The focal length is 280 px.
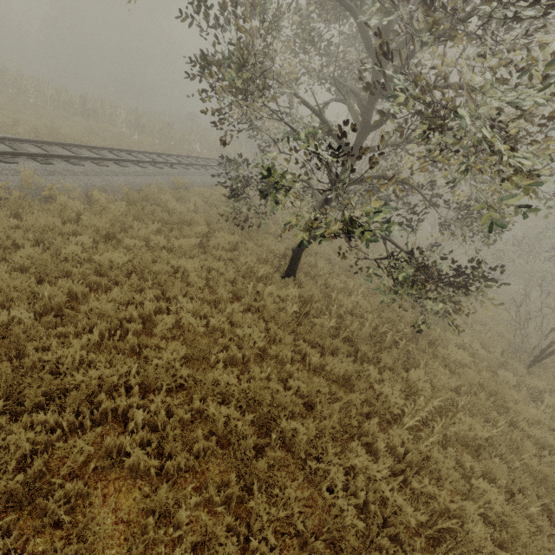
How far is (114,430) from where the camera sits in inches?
148

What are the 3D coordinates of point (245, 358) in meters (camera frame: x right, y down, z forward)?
(-0.62, 1.60, 5.47)

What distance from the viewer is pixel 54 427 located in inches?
135

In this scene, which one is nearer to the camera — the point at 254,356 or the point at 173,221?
the point at 254,356

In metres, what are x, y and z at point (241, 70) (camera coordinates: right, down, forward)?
(-0.73, -4.18, 5.61)

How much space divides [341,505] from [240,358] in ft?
9.01

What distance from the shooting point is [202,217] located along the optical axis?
993 centimetres

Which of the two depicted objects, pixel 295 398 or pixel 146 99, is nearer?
pixel 295 398

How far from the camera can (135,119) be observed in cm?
2197

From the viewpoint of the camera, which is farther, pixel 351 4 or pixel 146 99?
pixel 146 99

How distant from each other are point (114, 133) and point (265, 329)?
19.5 meters

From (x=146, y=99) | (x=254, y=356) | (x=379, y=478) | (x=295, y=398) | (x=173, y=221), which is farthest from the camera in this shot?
(x=146, y=99)

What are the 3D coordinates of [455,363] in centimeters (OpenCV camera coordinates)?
(522, 253, 813)

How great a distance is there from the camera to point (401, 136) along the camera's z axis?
4.99m

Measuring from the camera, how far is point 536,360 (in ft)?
28.9

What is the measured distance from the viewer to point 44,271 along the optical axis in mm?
5574

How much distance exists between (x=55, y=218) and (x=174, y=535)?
7.04m

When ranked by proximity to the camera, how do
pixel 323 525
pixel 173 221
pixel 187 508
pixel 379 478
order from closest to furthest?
pixel 187 508
pixel 323 525
pixel 379 478
pixel 173 221

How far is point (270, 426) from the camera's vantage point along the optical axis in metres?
4.46

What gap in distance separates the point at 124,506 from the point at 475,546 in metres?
4.43

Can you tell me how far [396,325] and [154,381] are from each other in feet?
22.7

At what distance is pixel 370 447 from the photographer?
494 cm
